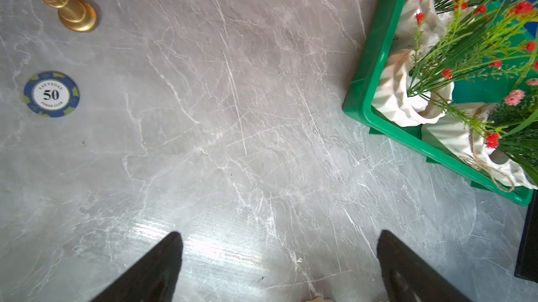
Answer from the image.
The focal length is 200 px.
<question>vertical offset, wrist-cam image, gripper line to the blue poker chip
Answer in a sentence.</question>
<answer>I'd say 3.3 centimetres up.</answer>
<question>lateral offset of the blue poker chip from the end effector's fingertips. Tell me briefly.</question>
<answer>Roughly 21.9 centimetres left for the blue poker chip.</answer>
